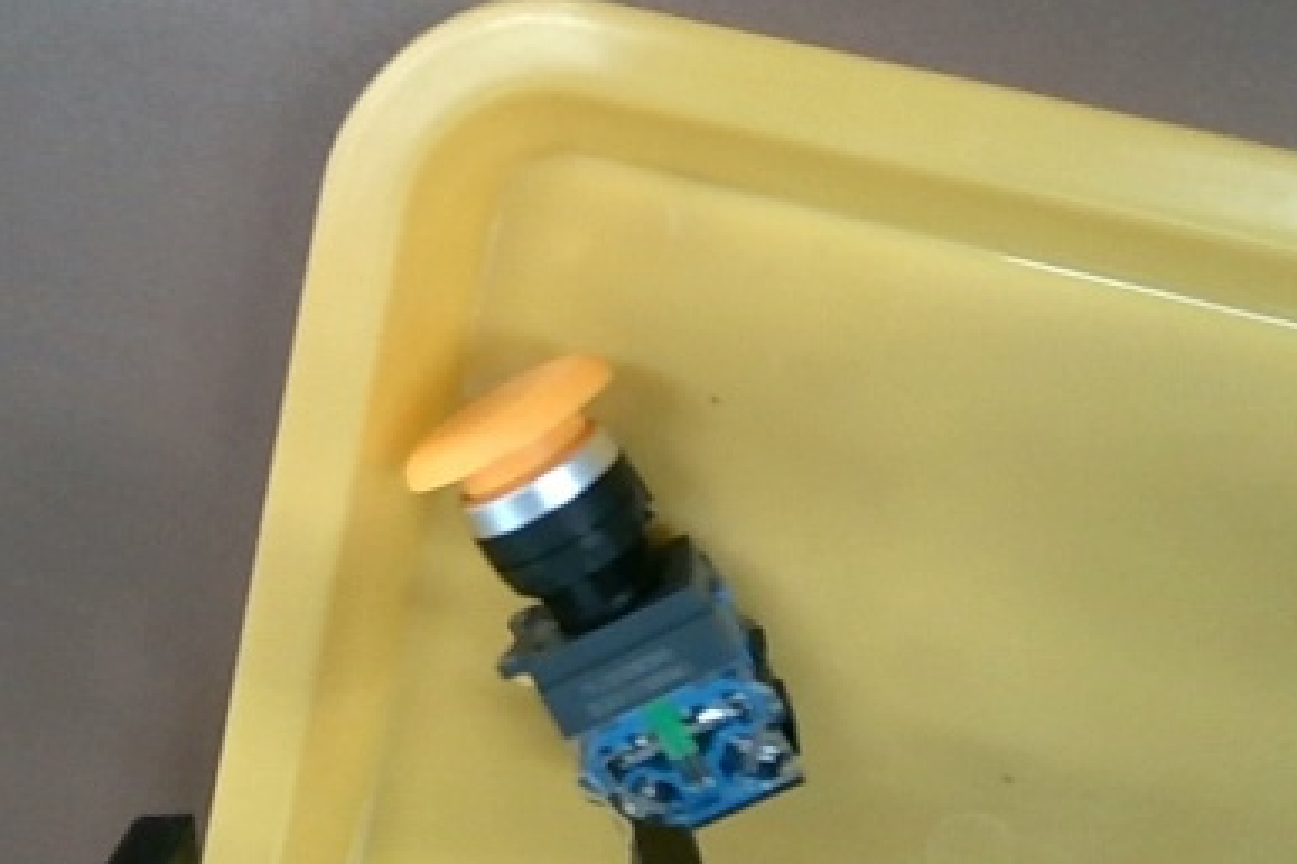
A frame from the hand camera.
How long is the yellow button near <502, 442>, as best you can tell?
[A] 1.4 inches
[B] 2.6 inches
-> [A]
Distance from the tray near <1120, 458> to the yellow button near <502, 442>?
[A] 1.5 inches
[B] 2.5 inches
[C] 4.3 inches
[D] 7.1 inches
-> [C]
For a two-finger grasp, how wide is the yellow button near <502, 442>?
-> 0.6 inches
